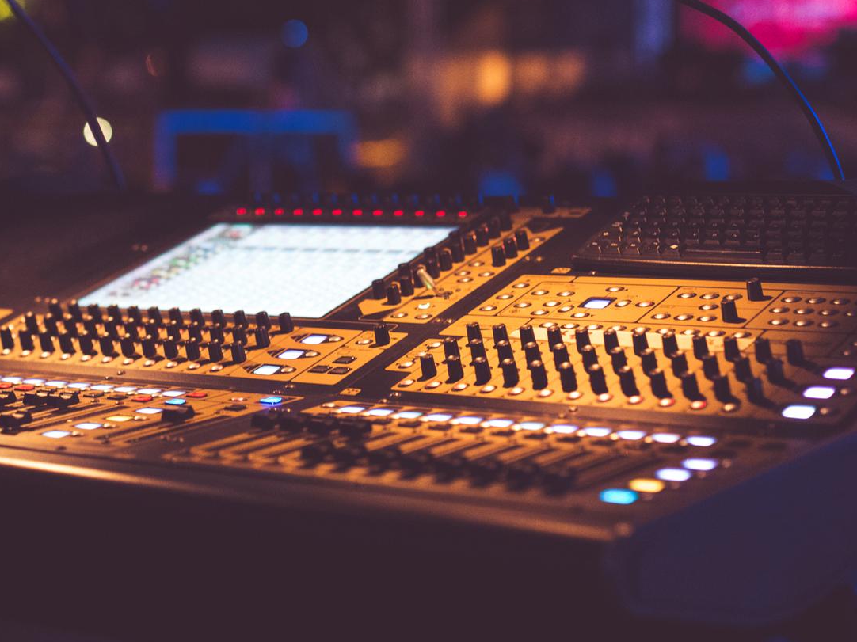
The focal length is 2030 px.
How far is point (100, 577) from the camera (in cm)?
151.0
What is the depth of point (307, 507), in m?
1.360
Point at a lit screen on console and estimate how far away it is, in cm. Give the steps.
Pixel: (271, 268)
Endpoints: (79, 302), (444, 237)
Size in the image = √((444 - 79)² + (302 - 237)²) = 371 px
True size ≈ 35.0 cm
Distance = focal length × true size / size in the image = 2030 × 35.0 / 371 = 191.5 cm
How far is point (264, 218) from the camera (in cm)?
202.8
